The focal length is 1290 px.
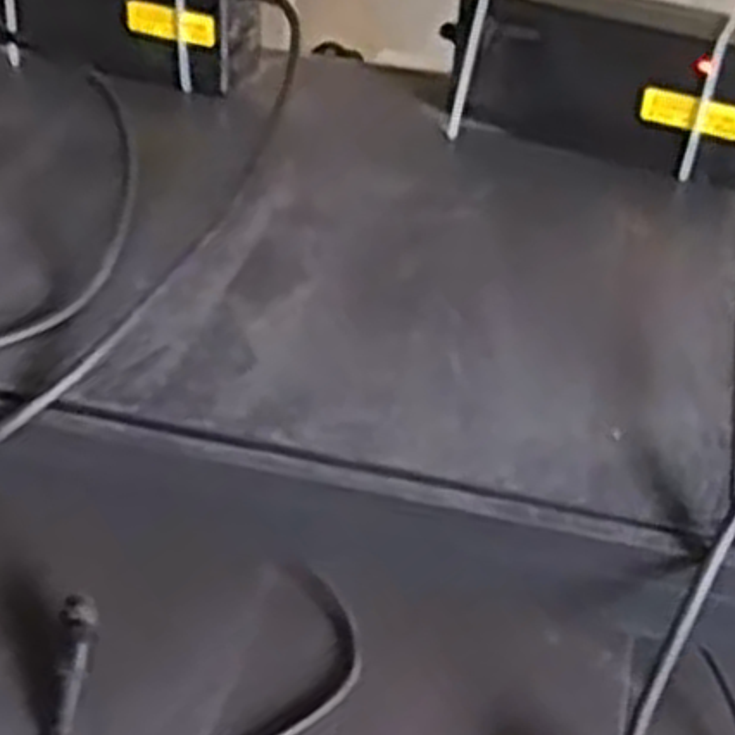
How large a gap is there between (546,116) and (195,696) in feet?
1.308

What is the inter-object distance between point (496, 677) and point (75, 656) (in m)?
0.261

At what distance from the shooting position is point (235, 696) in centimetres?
77.2

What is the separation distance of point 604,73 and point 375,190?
0.479 feet

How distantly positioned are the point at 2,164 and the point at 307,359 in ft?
0.786

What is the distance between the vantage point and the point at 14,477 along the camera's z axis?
1.772 ft

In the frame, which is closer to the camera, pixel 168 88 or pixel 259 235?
pixel 259 235

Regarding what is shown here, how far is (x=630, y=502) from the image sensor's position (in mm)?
503

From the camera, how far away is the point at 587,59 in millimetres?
721

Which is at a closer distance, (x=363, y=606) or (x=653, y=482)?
(x=653, y=482)

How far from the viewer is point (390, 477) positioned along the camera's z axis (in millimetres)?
511

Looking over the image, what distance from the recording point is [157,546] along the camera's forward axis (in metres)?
0.864

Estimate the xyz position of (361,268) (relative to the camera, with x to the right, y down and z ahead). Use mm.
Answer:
(-3, -48, 628)

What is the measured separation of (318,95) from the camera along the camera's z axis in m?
0.793

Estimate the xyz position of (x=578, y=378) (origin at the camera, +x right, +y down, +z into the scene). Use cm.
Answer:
(9.2, 0.5, 56.2)

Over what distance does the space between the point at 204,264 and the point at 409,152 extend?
0.567ft

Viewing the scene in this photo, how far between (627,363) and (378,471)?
5.27 inches

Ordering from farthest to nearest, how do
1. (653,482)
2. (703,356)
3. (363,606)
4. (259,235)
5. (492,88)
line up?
(363,606)
(492,88)
(259,235)
(703,356)
(653,482)

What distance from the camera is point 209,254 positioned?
24.42 inches

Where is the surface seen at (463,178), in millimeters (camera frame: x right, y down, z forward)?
(52, -103, 710)

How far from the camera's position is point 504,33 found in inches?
28.69

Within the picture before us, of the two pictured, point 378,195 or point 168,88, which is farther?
point 168,88

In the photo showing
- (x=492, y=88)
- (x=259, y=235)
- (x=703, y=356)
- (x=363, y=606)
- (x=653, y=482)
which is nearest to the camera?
(x=653, y=482)
